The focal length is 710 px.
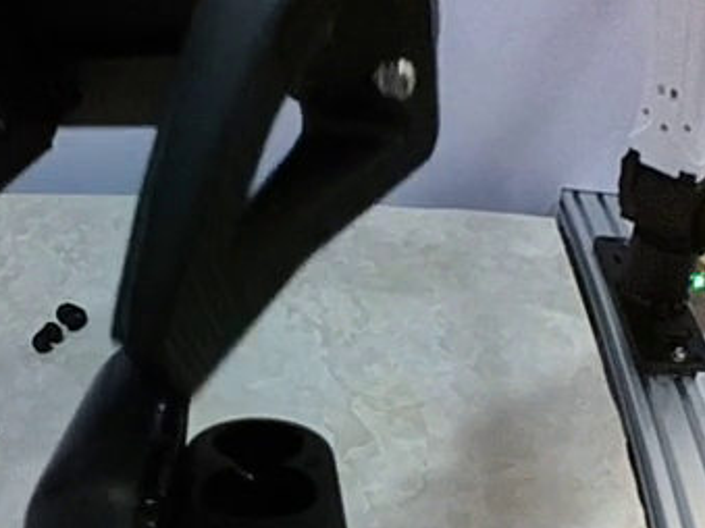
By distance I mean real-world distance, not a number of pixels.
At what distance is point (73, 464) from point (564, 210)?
733mm

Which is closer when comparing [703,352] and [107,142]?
[703,352]

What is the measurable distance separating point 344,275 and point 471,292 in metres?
0.112

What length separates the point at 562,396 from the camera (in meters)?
0.495

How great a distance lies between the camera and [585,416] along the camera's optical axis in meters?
0.477

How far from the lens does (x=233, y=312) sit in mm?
82

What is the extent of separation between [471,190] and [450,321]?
0.853 feet

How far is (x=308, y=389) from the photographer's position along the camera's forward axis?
49.3 cm

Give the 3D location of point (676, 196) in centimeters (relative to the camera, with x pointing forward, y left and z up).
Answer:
(49.6, -24.5, 5.2)

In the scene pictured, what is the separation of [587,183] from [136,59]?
713mm

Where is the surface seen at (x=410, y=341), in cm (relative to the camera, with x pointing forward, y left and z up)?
(54.5, -4.5, -6.0)

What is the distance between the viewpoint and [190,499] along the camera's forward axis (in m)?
0.087

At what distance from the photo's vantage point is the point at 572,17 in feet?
2.227

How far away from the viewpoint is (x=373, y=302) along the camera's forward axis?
1.928 ft

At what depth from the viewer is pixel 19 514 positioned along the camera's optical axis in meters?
0.379

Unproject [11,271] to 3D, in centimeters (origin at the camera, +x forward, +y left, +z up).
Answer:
(61.6, 32.2, -0.4)

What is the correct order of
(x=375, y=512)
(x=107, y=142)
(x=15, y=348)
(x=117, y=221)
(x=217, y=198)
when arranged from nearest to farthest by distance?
(x=217, y=198) → (x=375, y=512) → (x=15, y=348) → (x=117, y=221) → (x=107, y=142)

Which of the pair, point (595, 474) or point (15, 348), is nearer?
point (595, 474)

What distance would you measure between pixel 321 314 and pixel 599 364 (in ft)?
0.742

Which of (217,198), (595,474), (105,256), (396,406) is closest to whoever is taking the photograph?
(217,198)

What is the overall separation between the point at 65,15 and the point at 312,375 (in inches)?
15.92

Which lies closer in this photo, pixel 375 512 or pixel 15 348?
pixel 375 512

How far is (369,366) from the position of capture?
1.701 ft
